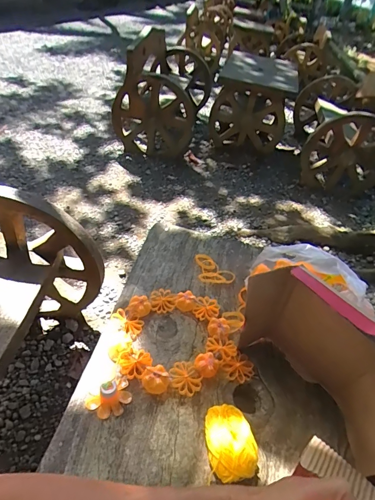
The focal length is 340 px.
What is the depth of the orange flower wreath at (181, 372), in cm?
70.9
